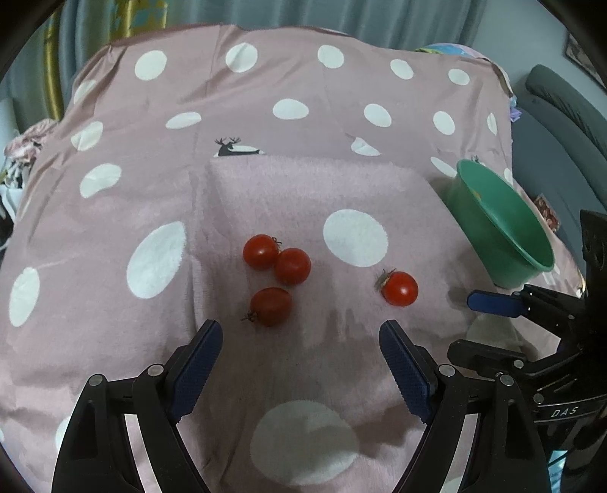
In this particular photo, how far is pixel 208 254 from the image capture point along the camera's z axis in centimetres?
16.4

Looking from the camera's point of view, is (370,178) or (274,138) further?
(274,138)

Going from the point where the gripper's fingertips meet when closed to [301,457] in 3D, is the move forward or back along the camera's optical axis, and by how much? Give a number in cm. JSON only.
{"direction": "back", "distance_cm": 3.4}

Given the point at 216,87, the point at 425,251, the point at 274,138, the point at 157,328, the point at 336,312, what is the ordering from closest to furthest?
1. the point at 157,328
2. the point at 336,312
3. the point at 425,251
4. the point at 274,138
5. the point at 216,87

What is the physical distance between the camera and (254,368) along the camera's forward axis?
0.474ft

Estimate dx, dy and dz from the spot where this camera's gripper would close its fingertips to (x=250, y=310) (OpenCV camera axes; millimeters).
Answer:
(-34, 0, 24)

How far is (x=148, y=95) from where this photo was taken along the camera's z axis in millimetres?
296

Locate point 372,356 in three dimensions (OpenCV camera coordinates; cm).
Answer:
(5.4, 7.5, 16.3)

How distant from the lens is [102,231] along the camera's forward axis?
174mm

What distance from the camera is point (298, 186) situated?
9.52 inches

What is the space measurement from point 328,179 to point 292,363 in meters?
0.193

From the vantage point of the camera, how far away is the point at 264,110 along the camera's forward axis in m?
0.371

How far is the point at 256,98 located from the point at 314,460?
1.703 ft

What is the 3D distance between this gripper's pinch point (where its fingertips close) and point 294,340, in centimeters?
4.0

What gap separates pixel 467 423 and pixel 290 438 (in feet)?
0.436

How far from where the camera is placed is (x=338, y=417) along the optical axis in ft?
0.435

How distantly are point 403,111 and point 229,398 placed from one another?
61.2 cm

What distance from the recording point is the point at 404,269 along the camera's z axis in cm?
21.3

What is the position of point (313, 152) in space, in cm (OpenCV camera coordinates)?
(1.7, -15.3, 30.9)

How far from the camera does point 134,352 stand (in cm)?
12.1

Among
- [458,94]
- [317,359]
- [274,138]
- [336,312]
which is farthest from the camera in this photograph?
[458,94]

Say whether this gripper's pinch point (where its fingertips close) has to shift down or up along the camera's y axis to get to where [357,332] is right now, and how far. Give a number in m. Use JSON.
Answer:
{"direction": "down", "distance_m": 0.023}

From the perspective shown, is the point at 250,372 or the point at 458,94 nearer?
the point at 250,372

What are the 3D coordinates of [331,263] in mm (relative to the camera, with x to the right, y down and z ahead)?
(27, 4, 208)

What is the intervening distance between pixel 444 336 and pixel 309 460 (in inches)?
6.18

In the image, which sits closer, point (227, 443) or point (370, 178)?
point (227, 443)

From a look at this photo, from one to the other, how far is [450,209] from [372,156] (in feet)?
0.427
